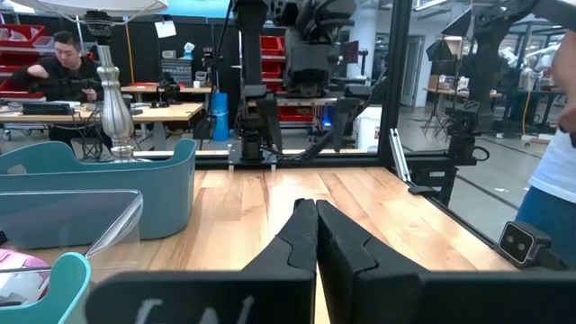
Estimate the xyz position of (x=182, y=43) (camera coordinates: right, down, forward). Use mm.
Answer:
(-1591, -1785, 4257)

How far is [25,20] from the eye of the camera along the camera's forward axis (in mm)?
3764

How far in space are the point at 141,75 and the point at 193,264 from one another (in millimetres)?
4582

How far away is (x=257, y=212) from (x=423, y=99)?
4.930 m

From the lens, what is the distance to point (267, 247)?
0.231ft

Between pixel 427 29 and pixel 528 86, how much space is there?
1908mm

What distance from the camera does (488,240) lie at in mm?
450

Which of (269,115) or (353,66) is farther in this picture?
(353,66)

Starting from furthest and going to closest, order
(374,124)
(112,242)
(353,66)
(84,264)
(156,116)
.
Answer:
(353,66)
(374,124)
(156,116)
(112,242)
(84,264)

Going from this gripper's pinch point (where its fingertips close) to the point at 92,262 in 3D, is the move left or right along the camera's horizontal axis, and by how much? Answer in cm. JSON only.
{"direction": "left", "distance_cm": 18.3}

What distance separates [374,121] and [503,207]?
61.94 inches

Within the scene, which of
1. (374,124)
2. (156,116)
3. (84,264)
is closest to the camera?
(84,264)

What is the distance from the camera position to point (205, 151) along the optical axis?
0.822 m

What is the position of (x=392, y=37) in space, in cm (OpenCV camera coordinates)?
(25.2, -31.4, 71.2)

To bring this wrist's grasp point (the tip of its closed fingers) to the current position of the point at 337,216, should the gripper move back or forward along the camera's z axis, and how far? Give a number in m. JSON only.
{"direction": "back", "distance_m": 0.021}

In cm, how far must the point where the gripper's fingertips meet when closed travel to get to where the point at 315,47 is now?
32.3

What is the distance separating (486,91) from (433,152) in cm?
22.0

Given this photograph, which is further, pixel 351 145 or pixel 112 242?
pixel 351 145

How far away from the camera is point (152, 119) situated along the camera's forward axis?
1935 mm

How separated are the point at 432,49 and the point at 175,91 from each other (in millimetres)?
3976

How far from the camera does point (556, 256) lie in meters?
0.356

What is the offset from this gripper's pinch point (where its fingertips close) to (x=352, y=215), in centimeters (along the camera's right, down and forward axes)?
(10.3, 7.3, 42.1)

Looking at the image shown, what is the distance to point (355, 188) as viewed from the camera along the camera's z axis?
25.72 inches

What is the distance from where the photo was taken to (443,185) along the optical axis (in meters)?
0.834

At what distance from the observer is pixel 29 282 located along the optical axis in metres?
0.257

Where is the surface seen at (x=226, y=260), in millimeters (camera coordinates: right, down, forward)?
(-88, 131, 399)

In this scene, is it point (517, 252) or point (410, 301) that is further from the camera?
point (517, 252)
